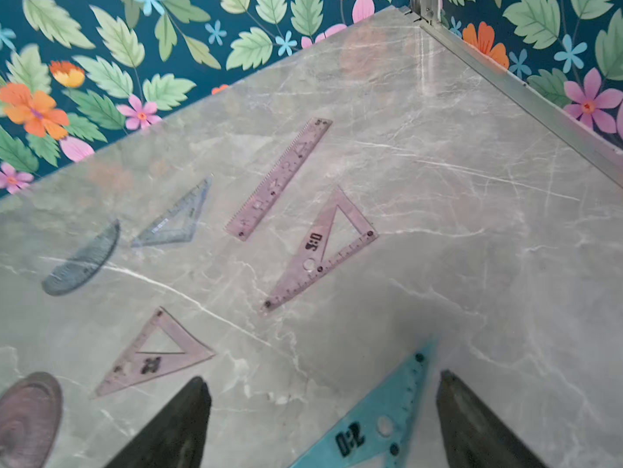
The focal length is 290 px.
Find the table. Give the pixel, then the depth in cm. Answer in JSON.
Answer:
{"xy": [517, 287], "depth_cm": 18.8}

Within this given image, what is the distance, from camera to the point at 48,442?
0.781 ft

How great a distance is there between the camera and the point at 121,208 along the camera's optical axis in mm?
370

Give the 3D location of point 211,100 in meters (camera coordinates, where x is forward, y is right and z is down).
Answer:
(0.448, -0.155, -0.193)

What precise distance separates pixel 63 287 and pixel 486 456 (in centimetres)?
40.7

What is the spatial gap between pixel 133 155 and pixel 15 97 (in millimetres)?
166

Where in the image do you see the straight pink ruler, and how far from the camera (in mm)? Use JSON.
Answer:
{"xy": [277, 181], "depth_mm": 307}

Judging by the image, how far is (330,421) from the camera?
7.24 inches

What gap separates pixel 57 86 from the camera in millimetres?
406

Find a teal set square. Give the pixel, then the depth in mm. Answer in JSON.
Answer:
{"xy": [403, 391], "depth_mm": 179}

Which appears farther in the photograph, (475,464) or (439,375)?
(439,375)

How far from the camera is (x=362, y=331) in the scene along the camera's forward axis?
204 mm

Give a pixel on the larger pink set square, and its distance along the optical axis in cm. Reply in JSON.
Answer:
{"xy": [311, 253], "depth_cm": 24.9}

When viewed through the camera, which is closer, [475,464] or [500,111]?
[475,464]

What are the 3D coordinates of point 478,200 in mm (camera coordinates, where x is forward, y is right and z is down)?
(226, 130, -25)

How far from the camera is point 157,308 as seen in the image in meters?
0.272

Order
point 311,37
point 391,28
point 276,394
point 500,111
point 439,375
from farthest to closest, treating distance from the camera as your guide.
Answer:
point 311,37
point 391,28
point 500,111
point 276,394
point 439,375

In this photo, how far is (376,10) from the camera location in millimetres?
424

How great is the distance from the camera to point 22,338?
12.08 inches

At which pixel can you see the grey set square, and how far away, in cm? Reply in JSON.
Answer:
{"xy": [166, 235], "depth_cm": 31.8}

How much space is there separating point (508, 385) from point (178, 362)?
0.228 metres

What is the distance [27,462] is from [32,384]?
62mm

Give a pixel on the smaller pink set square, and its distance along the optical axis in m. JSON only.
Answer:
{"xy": [150, 364], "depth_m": 0.244}
